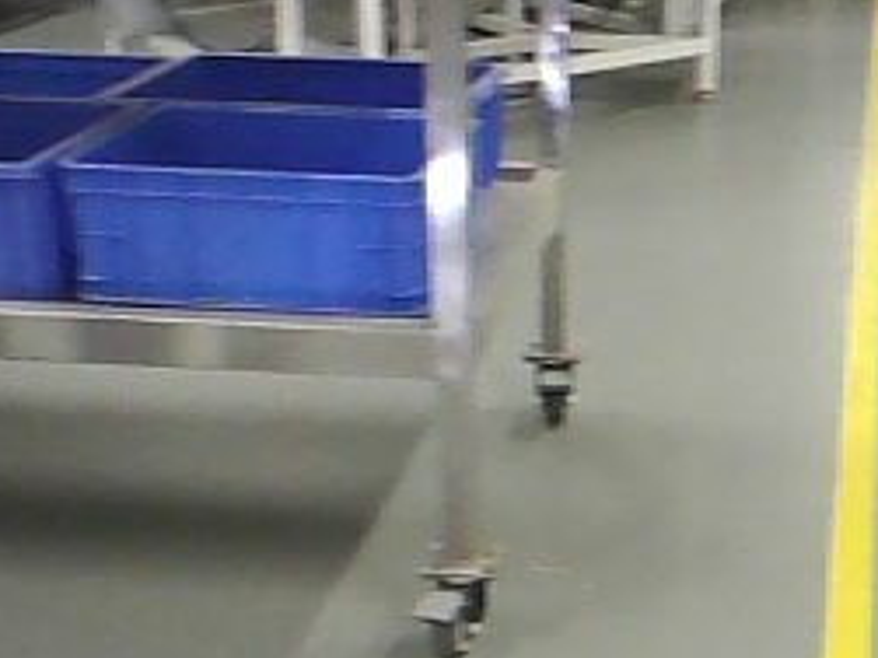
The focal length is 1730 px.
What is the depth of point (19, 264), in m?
2.01
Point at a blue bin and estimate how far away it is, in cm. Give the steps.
Location: (274, 208)
Opposite edges: (70, 200), (426, 216)
Size in the image = √((426 - 70)² + (216 - 200)²) = 356 px
Actual size ≈ 41.4 cm
Distance from the camera = focal length × actual size / size in the image = 1730 × 41.4 / 356 = 201.2 cm
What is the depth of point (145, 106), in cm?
224.2
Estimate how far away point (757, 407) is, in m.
2.80
